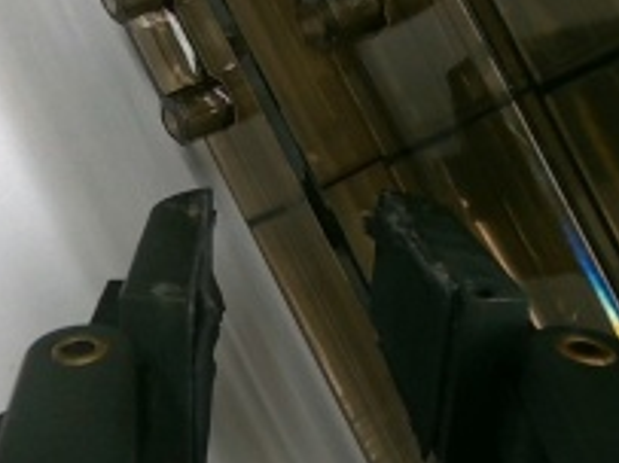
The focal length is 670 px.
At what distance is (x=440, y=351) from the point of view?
7.4 cm

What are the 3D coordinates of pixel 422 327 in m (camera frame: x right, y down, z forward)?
(0.013, 0.011, 0.079)

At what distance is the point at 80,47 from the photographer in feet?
0.425

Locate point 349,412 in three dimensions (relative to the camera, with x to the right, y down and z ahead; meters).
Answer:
(0.007, 0.034, 0.127)

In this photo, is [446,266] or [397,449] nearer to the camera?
[446,266]

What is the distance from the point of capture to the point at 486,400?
0.074 m

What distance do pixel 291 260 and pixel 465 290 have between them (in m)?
0.048

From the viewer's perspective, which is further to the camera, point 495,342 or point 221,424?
point 221,424

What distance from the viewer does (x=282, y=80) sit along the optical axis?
0.098 m

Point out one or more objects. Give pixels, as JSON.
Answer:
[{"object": "clear drawer handle", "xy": [166, 47]}]

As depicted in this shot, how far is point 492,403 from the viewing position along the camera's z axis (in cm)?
7.5

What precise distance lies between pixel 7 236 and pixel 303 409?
68 millimetres

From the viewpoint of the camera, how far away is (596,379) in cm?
6.6

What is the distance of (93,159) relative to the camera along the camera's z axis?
127mm

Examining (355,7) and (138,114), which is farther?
(138,114)

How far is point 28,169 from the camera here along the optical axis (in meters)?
0.121

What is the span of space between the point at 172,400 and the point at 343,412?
2.69 inches
